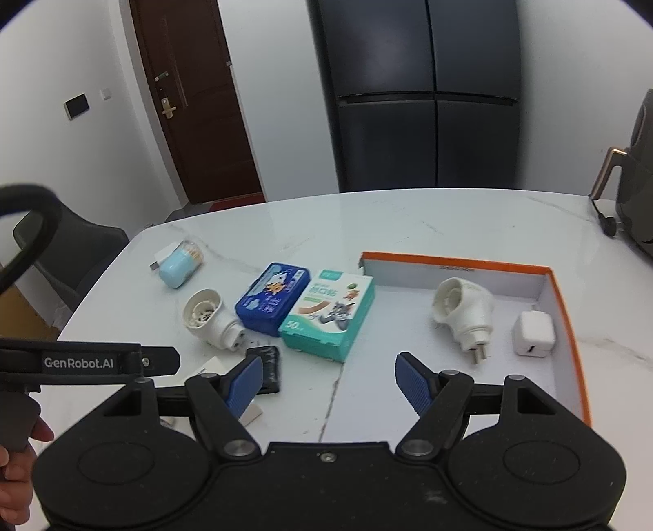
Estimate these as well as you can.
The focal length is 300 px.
<question>Find which of point 132,431 and the orange-rimmed tray at pixel 562,312 lies farther from the camera.</question>
<answer>the orange-rimmed tray at pixel 562,312</answer>
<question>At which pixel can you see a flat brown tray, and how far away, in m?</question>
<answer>not visible</answer>
<question>what is distance of point 291,169 to the camera
Measure in m.</question>
<answer>roughly 1.277 metres</answer>
